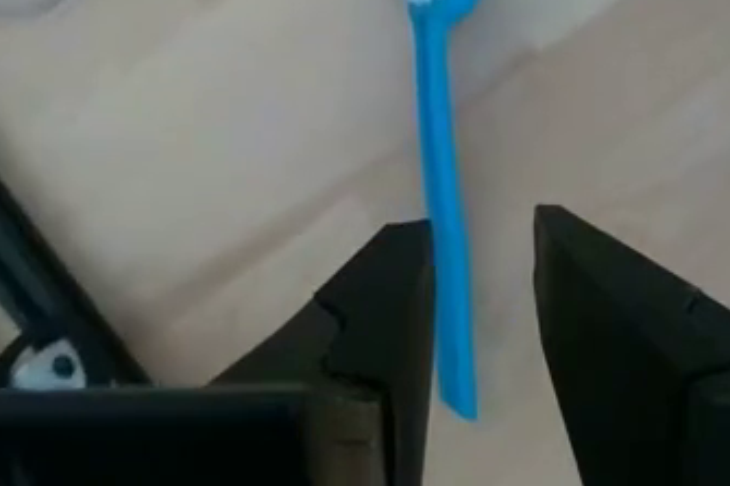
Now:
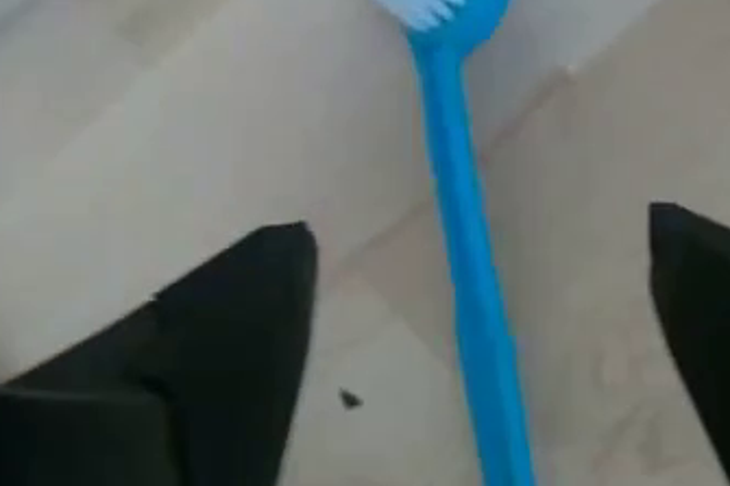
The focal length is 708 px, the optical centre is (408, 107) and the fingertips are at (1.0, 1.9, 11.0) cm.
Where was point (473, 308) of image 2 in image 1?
[441, 232]
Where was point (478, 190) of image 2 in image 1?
[452, 137]
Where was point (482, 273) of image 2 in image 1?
[449, 204]
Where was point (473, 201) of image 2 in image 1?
[447, 145]
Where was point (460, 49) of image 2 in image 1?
[448, 22]
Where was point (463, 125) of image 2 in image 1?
[444, 83]
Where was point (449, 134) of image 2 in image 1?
[432, 90]
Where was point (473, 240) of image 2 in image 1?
[444, 177]
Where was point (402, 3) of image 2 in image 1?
out of view
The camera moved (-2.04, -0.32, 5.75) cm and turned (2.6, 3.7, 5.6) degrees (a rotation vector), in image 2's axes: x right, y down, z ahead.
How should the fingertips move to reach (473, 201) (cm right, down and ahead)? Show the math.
In image 1: (447, 145)
Lens distortion: small
Corrected for the turn = (447, 145) rotated by (-2.6, -3.7, -5.6) degrees = (406, 175)
Disparity in x = 406 - 473 = -67 px
Pixels from centre = 406 - 408 = -2 px
Depth = (focal length * move right - pixels from centre * move ahead) / disparity = (708 * (-2.04) - (-2) * 5.75) / (-67) = (-1444.32 - (-11.5)) / (-67) = -1432.82 / (-67) = 21.4 cm
Right of the camera = (x - centre x) * depth / focal length = (473 - 408) * 21.4 / 708 = 2.0 cm
Down from the camera = (y - centre y) * depth / focal length = (201 - 107) * 21.4 / 708 = 2.8 cm
Offset = (right, down, depth) - fingertips = (2.0, 2.8, 21.4) - (1.0, 1.9, 11.0) = (1.0, 0.9, 10.4) cm
Between the fingers? no
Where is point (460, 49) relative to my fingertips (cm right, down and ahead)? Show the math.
In image 1: (448, 22)
Lens distortion: small
Corrected for the turn = (448, 22) rotated by (-2.6, -3.7, -5.6) degrees = (395, 53)
Disparity in x = 395 - 460 = -65 px
Pixels from centre = 395 - 408 = -13 px
Depth = (focal length * move right - pixels from centre * move ahead) / disparity = (708 * (-2.04) - (-13) * 5.75) / (-65) = (-1444.32 - (-74.75)) / (-65) = -1369.57 / (-65) = 21.1 cm
Right of the camera = (x - centre x) * depth / focal length = (460 - 408) * 21.1 / 708 = 1.5 cm
Down from the camera = (y - centre y) * depth / focal length = (49 - 107) * 21.1 / 708 = -1.7 cm
Offset = (right, down, depth) - fingertips = (1.5, -1.7, 21.1) - (1.0, 1.9, 11.0) = (0.5, -3.6, 10.1) cm
Between the fingers? no
